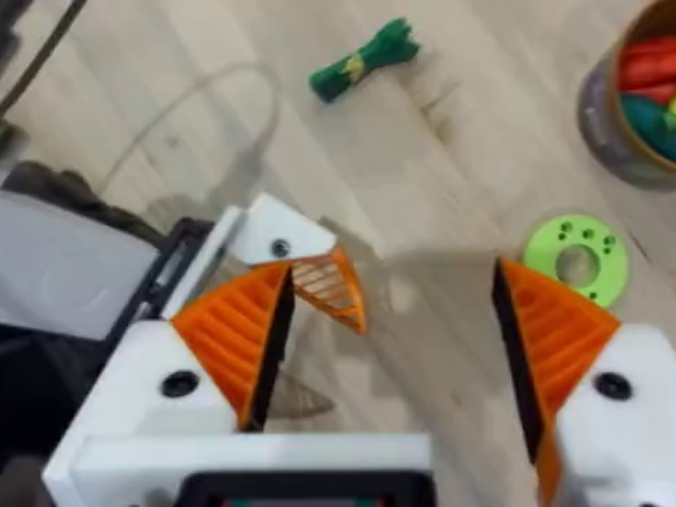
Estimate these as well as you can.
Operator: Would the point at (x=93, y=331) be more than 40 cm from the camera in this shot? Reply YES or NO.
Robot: NO
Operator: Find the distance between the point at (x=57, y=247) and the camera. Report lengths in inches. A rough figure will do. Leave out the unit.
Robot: 10
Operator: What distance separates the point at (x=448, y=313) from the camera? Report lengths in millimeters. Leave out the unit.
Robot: 458
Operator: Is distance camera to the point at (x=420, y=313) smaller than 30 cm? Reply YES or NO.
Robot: NO
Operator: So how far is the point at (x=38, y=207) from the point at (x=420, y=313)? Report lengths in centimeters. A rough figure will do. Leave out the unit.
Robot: 31
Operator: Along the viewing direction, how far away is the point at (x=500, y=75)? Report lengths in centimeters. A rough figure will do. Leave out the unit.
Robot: 45
